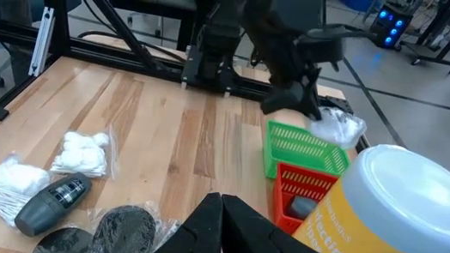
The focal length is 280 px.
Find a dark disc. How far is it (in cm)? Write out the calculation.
Location: (126, 228)
Opposite edges: (96, 230), (154, 234)
Apparent span = √((154 − 96)² + (234 − 230)²) = 58 px
Physical span ≈ 7.5 cm
Depth = focal length × physical span / apparent span = 280 × 7.5 / 58 = 36.2 cm
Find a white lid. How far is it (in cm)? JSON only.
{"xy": [410, 200], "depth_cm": 21.4}
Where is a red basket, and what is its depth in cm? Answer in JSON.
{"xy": [303, 183], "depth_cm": 47.1}
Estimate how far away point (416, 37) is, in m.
4.48
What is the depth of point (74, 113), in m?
0.53
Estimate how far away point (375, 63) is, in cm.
396.5
